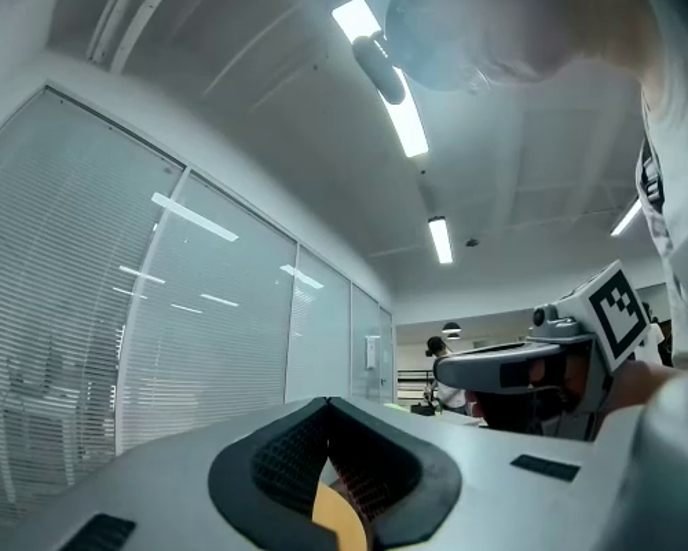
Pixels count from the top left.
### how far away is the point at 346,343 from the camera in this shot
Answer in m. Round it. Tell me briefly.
The depth is 2.4 m.

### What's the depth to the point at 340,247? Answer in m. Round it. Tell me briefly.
2.9 m.

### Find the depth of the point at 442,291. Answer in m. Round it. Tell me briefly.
Close to 4.1 m.

